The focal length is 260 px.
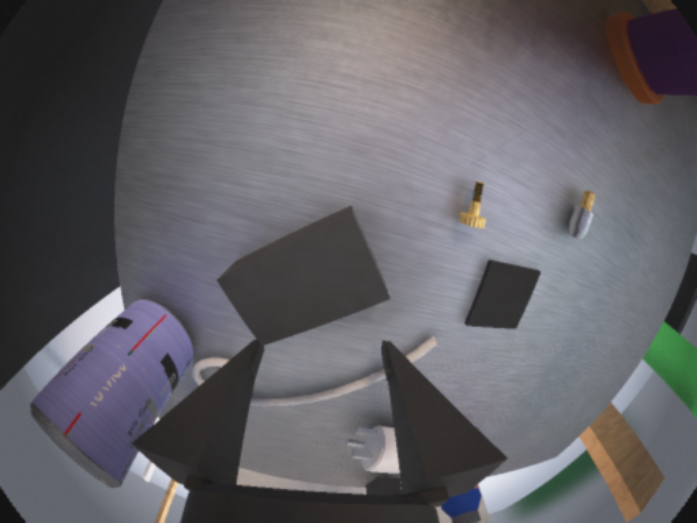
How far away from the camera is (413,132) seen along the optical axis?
0.116 meters

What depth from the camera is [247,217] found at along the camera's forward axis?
0.428 feet

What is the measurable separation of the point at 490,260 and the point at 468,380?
106mm

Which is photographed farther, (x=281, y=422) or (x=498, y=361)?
(x=281, y=422)

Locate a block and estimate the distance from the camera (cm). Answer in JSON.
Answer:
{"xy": [305, 279], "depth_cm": 11.4}

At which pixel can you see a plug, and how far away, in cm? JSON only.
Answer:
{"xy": [377, 450], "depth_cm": 16.9}

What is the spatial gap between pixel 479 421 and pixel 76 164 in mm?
727

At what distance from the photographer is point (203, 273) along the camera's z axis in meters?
0.142

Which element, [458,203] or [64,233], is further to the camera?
[64,233]

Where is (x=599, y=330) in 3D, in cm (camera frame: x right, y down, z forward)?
(26.2, 7.2, 17.1)

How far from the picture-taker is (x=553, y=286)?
149mm

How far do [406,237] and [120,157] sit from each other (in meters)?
0.190

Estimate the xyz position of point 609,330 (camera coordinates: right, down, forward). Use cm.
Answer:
(28.8, 7.6, 17.3)

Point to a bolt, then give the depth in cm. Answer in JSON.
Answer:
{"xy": [474, 209], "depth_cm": 12.0}

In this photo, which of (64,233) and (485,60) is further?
(64,233)

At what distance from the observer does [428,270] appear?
0.143 metres

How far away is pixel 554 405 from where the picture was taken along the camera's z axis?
21.2cm

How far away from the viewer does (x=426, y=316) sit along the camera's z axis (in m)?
0.154

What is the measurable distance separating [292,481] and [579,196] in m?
0.710

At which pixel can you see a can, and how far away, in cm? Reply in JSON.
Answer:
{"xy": [116, 390], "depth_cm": 8.2}

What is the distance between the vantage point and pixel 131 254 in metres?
0.136

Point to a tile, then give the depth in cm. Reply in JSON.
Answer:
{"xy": [503, 296], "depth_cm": 14.6}
